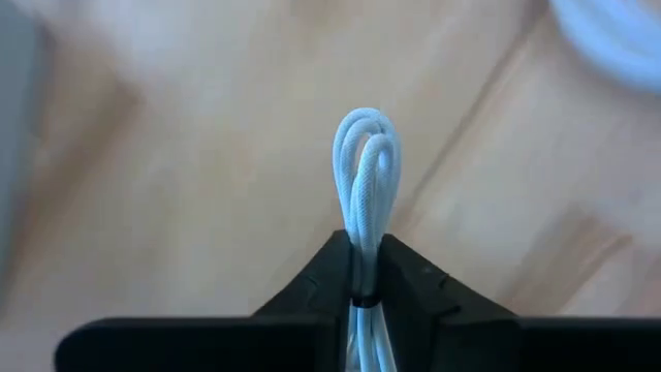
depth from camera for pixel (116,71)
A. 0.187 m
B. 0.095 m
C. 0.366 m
A.

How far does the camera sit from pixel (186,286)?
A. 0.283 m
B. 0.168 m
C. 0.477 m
B.

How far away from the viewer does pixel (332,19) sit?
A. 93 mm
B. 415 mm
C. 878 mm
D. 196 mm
D.

